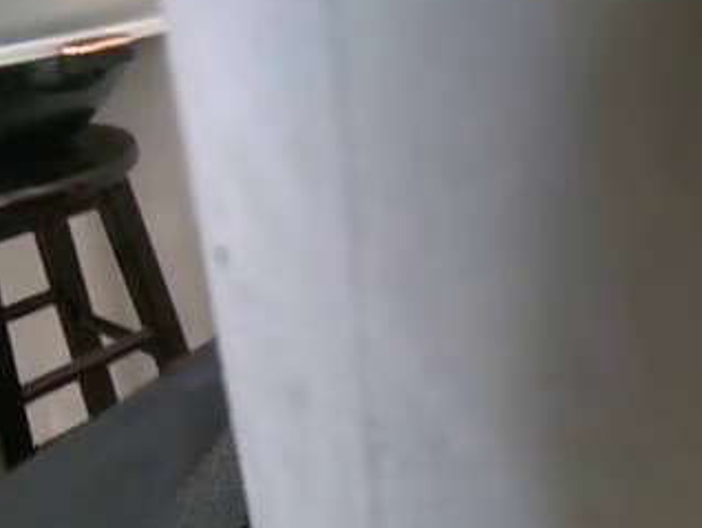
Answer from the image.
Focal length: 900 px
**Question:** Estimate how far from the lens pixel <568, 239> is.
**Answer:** 4.8 cm

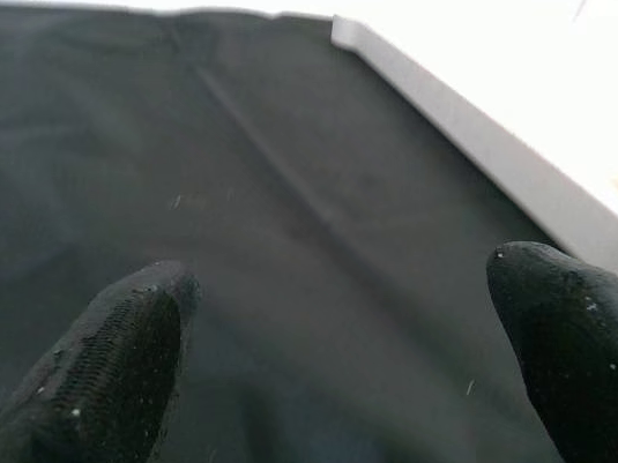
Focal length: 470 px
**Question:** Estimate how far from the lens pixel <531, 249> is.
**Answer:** 8.8 cm

